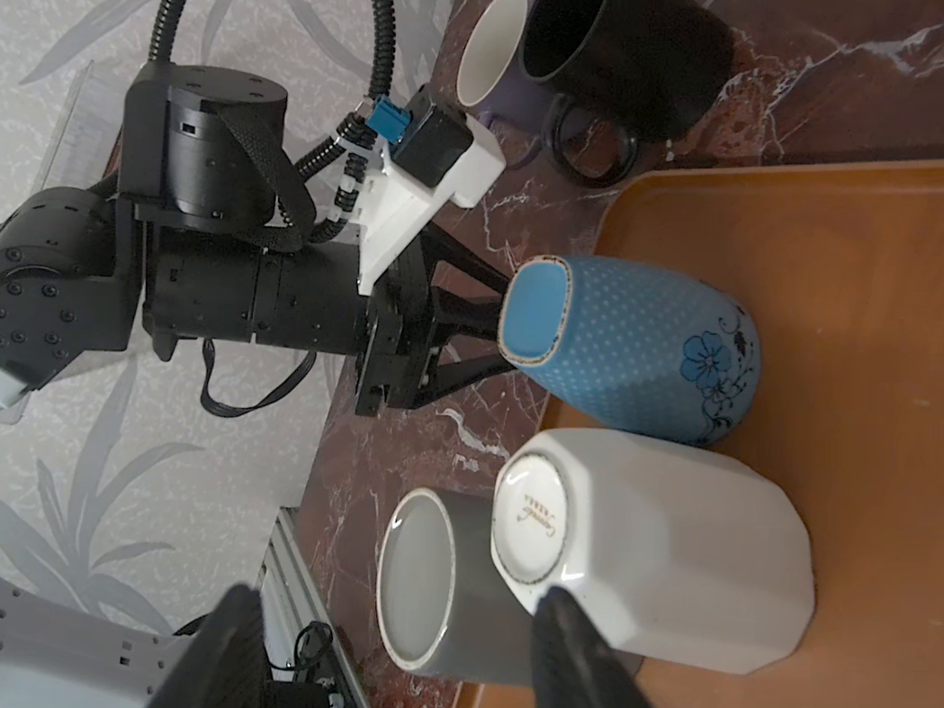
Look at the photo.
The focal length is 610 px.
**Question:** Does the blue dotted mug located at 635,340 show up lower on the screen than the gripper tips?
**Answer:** no

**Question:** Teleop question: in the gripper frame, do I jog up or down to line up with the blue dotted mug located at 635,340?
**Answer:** down

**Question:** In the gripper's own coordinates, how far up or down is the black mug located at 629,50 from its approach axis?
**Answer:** 3.5 centimeters up

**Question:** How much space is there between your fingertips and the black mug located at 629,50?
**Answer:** 32.3 centimeters

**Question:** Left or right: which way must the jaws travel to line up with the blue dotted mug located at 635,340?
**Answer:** right

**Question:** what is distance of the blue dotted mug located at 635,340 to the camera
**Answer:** 26.4 centimeters

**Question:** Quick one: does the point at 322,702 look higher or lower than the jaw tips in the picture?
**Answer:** lower

